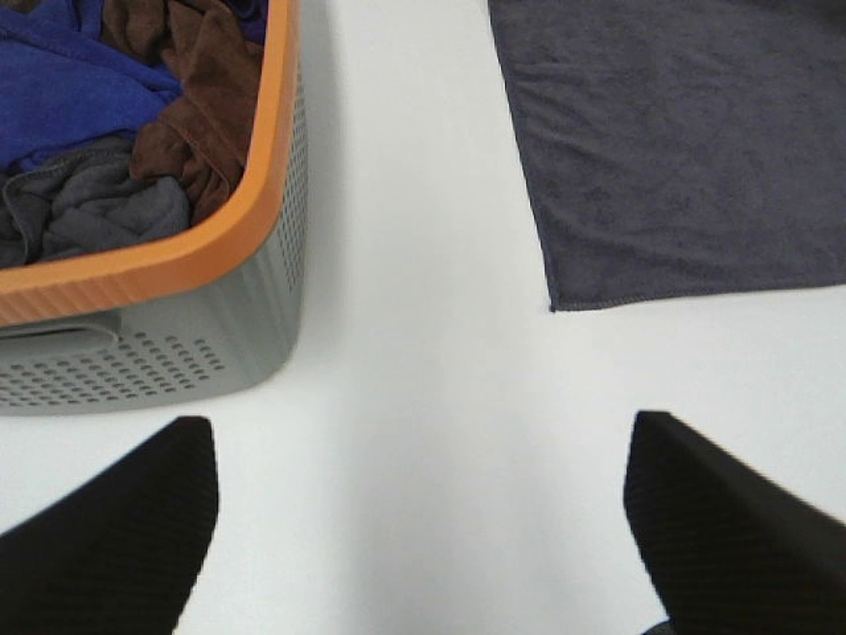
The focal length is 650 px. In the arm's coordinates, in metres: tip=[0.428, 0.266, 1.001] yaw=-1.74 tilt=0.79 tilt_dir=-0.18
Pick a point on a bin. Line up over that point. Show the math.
Bin: at (187, 316)
Where the gripper would land: (401, 548)
Error right in the image ≈ -0.097 m
Error up in the image ≈ 0.086 m
Image right, in the arm's axes = (cos(yaw), sin(yaw)) = (cos(-1.74), sin(-1.74)) = (-0.168, -0.986)
Image up, in the arm's axes = (-sin(yaw), cos(yaw)) = (0.986, -0.168)
Move = error right * image right + error up * image up = -0.097 * (-0.168, -0.986) + 0.086 * (0.986, -0.168) = (0.101, 0.081) m
New position = tip + move = (0.428, 0.266) + (0.101, 0.081) = (0.529, 0.347) m
Distance to move = sqrt(0.101^2 + 0.081^2) = 0.129 m
Already lined up (within 0.02 m)? 0.129 >= 0.02, so no
